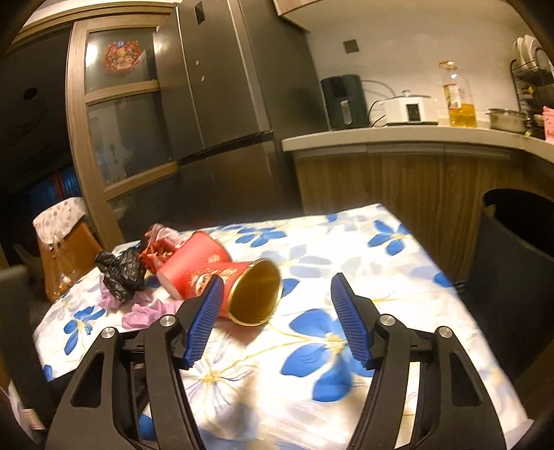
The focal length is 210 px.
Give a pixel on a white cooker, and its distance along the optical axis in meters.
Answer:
(409, 109), 0.678 meters

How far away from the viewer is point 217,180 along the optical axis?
1.016 metres

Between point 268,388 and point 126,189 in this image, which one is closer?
point 268,388

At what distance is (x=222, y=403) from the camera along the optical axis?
120 mm

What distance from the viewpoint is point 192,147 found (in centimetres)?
102.3

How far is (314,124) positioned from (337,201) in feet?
1.666

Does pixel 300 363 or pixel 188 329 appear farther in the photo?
pixel 300 363

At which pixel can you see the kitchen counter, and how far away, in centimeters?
[381, 138], 62.2 centimeters

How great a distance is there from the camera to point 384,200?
28.62 inches

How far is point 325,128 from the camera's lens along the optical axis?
117.2 centimetres

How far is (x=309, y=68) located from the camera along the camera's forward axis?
3.326 ft

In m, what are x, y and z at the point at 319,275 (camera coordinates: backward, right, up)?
(-0.254, 0.054, -0.059)

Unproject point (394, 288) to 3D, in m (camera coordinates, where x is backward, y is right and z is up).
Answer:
(-0.205, 0.132, -0.069)

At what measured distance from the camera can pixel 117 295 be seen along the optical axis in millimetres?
217

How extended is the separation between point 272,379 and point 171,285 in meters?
0.152

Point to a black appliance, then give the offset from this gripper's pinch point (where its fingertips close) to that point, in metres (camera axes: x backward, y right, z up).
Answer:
[345,102], offset (-0.739, 0.333, 0.633)

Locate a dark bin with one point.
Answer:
(516, 263)

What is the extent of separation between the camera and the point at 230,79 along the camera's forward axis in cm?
70.4

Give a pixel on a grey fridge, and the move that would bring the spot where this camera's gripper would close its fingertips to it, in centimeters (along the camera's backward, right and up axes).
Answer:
(222, 104), offset (-65.7, -22.9, 55.8)

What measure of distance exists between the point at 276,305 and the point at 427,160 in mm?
694

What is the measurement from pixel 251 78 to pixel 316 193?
55.2cm

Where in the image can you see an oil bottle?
(459, 99)

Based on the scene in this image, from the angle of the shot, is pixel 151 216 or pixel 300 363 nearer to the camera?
pixel 300 363
